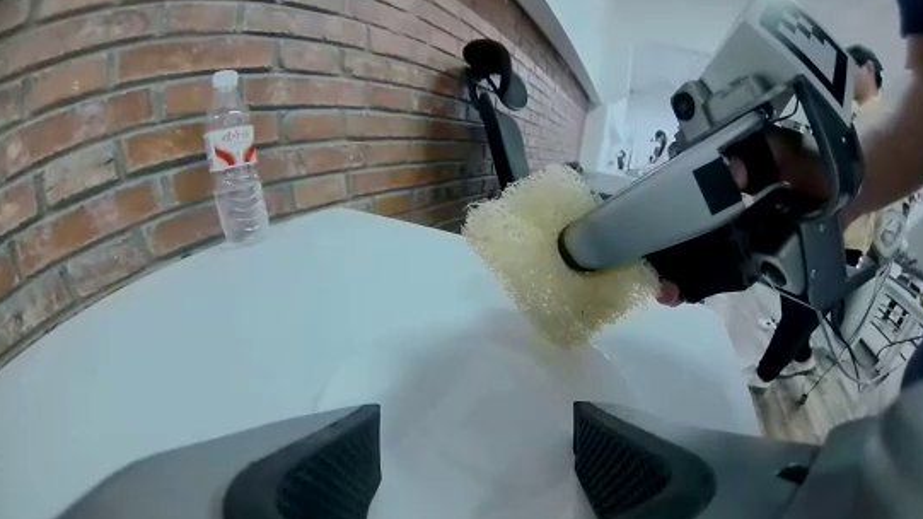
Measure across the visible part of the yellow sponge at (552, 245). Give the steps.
Real span ≈ 8.2 cm
Endpoints: (509, 186), (609, 325)
Apparent span = √((609 − 509)² + (325 − 186)²) = 171 px
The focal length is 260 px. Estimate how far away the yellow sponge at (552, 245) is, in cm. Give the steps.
Depth = focal length × real span / apparent span = 260 × 8.2 / 171 = 12.5 cm
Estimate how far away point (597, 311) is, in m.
0.12
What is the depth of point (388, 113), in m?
0.47
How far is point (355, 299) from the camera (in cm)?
20.3
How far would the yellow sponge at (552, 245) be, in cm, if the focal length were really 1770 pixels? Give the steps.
Depth = focal length × real span / apparent span = 1770 × 8.2 / 171 = 84.9 cm
